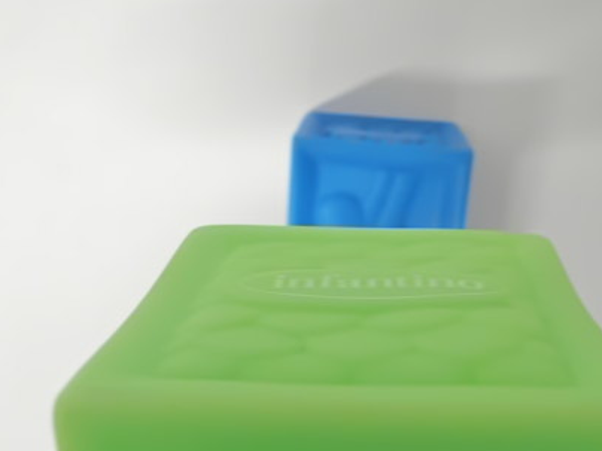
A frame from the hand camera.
Question: Can you tell me which is farther away, pixel (x=157, y=94) or pixel (x=420, y=194)?
Answer: Pixel (x=157, y=94).

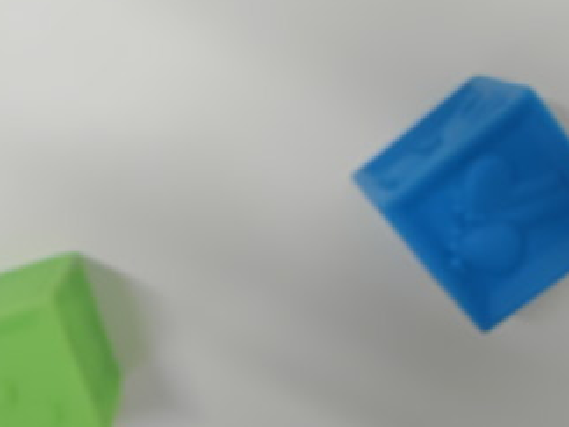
Question: Can you tell me which is farther away, pixel (x=566, y=243) or pixel (x=144, y=385)?
Answer: Pixel (x=144, y=385).

